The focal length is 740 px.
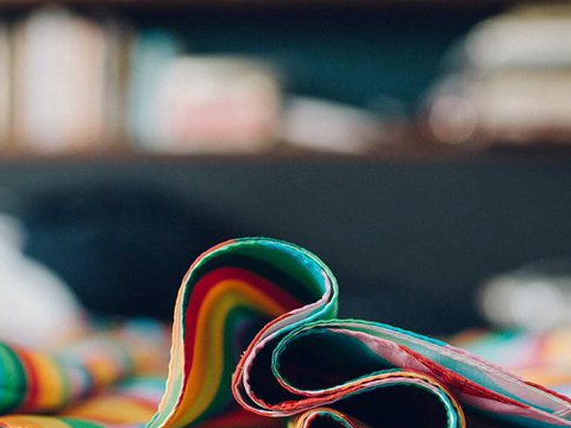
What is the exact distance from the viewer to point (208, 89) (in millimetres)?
1709

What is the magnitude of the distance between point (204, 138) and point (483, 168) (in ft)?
2.18

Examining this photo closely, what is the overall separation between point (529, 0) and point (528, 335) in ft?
3.34

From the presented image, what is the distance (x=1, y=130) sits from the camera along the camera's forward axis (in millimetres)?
1705

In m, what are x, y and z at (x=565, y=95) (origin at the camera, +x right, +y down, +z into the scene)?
(0.63, -0.26, 1.67)

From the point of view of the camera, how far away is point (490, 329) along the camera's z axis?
133 centimetres

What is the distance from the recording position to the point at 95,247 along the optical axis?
1.41 m

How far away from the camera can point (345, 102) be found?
6.14 feet

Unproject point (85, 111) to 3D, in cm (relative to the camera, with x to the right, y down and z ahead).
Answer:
(-46, -24, 171)

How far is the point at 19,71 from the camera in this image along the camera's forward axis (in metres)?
1.72

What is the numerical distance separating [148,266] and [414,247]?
675 millimetres

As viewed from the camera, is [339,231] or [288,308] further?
[339,231]

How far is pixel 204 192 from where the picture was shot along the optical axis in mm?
1764

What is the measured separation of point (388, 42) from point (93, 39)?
719 mm

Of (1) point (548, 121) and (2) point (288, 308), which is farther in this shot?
(1) point (548, 121)

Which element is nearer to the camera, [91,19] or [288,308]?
[288,308]

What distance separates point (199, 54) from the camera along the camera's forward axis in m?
1.87

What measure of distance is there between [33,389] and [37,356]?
0.05 m

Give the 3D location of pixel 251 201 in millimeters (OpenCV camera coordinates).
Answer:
(-81, -29, 1770)

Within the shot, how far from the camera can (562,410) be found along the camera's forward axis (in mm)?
413

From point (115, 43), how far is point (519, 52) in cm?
91
